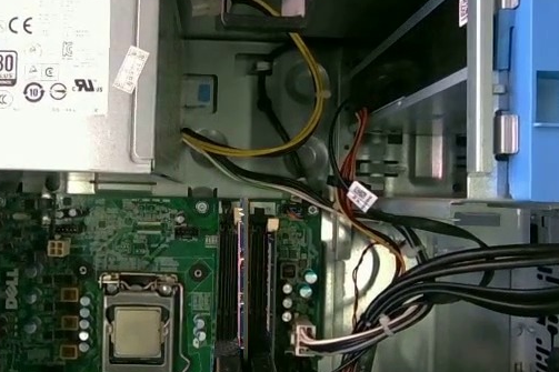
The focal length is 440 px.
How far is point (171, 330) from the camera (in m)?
0.282
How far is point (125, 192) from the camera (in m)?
0.289
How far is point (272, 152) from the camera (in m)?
0.265
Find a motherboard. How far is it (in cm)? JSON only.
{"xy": [89, 292], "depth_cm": 28.5}
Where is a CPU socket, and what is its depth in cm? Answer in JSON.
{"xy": [138, 300], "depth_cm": 28.1}
